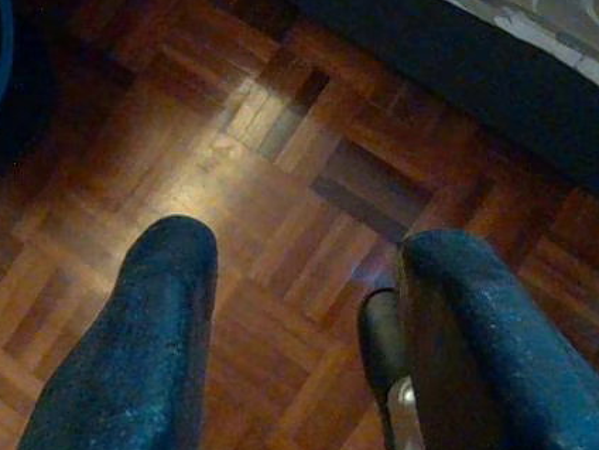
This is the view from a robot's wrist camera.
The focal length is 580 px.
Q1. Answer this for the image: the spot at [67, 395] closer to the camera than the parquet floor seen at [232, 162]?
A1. yes

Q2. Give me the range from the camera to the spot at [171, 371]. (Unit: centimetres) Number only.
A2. 6.1

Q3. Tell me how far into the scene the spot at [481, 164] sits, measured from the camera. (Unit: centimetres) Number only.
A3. 68.1

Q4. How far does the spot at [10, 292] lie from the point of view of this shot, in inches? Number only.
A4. 27.2

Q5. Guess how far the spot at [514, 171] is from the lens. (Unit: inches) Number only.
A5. 26.7

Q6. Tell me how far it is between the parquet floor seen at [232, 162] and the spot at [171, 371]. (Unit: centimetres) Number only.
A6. 64.2

